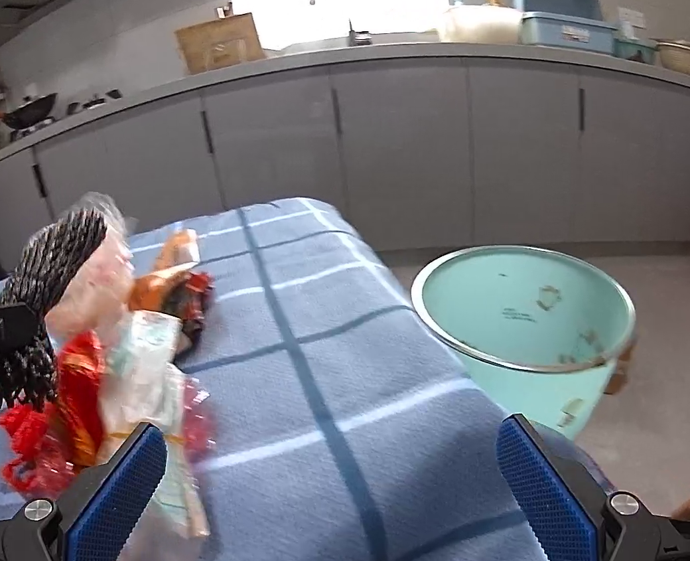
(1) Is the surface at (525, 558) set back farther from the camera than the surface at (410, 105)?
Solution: No
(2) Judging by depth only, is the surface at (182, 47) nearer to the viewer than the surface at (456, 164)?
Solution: No
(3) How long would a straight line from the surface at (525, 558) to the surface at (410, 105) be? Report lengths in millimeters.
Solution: About 1228mm
